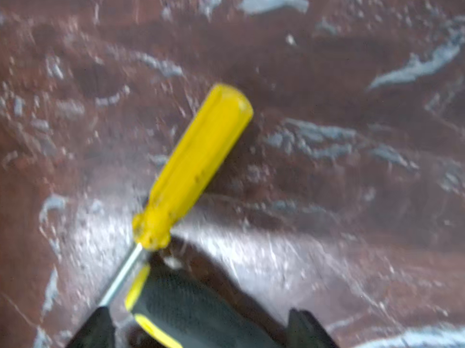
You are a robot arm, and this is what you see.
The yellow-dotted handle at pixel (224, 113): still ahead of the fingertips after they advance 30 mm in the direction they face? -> yes
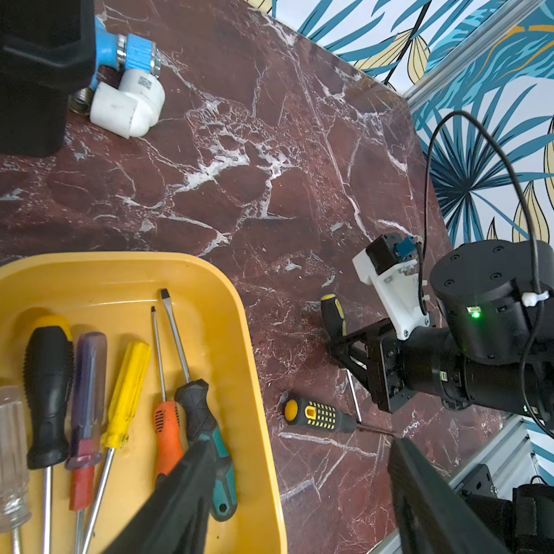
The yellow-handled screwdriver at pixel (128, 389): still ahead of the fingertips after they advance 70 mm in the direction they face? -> yes
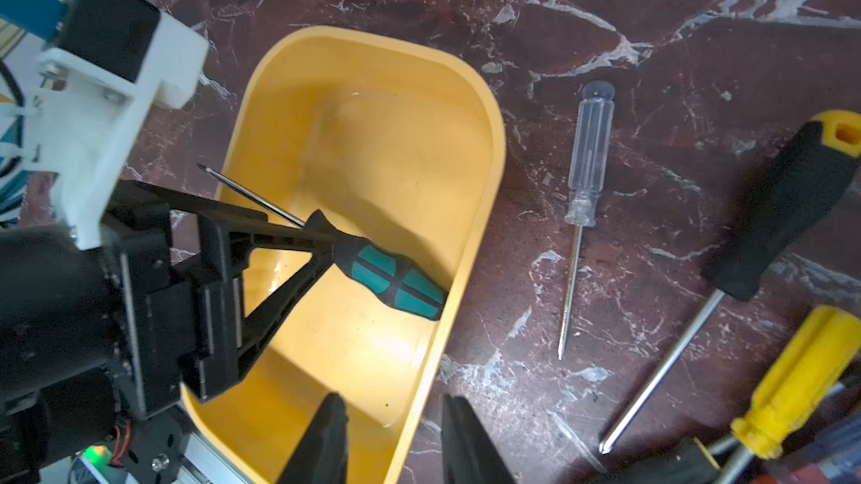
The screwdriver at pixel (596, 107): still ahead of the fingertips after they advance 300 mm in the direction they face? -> no
